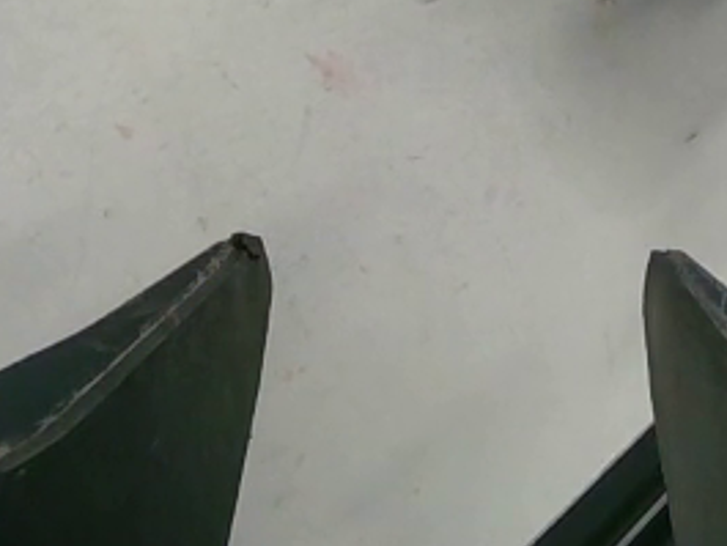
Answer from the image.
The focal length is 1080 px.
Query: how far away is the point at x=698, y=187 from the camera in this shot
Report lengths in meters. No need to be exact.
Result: around 0.32 meters
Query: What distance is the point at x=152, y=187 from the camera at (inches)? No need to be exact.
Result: around 10 inches
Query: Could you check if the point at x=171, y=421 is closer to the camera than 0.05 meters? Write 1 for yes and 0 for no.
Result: 0
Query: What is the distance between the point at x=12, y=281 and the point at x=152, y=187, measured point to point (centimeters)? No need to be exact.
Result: around 4 centimeters
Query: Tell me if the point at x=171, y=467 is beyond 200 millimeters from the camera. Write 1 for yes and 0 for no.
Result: 0
